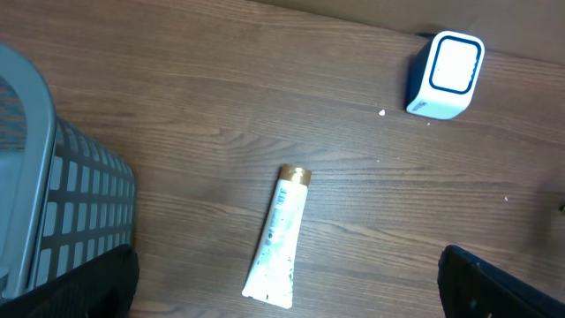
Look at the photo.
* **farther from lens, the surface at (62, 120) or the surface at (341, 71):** The surface at (341, 71)
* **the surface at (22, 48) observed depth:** 48.5 centimeters
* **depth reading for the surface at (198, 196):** 46.7 centimeters
